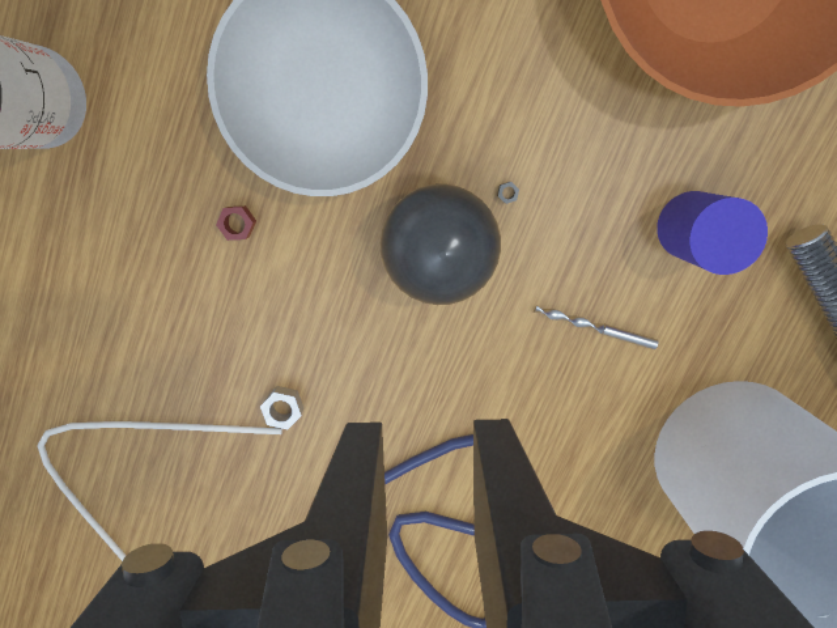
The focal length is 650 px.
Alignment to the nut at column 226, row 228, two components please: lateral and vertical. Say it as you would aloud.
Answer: Ten centimetres to the left, one centimetre up
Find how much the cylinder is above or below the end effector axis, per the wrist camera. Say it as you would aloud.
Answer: One centimetre up
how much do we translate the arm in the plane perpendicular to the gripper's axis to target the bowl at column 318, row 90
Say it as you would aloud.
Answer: Five centimetres to the left, seven centimetres up
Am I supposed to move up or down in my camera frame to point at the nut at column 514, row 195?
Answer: Up
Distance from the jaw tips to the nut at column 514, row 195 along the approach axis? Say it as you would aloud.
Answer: Twenty-four centimetres
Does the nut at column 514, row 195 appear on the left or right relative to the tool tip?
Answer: Right
